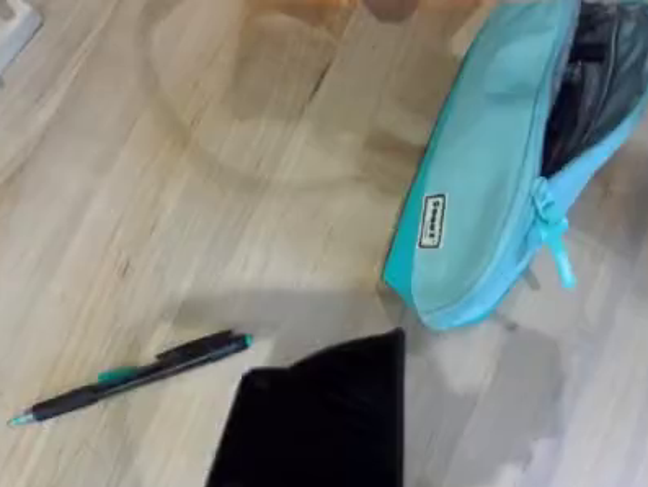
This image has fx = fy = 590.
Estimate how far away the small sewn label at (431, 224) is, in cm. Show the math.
Physical size ≈ 3.2 cm
Endpoints: (430, 246), (434, 194)
Size in the image = √((434 − 430)² + (246 − 194)²) = 52 px
Depth = focal length × physical size / size in the image = 590 × 3.2 / 52 = 36.3 cm
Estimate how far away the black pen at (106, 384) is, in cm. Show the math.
Physical size ≈ 14.5 cm
Endpoints: (12, 418), (249, 335)
Size in the image = √((249 − 12)² + (418 − 335)²) = 251 px
Depth = focal length × physical size / size in the image = 590 × 14.5 / 251 = 34.1 cm
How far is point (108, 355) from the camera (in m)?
0.36
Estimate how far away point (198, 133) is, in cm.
38.4
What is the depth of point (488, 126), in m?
0.34
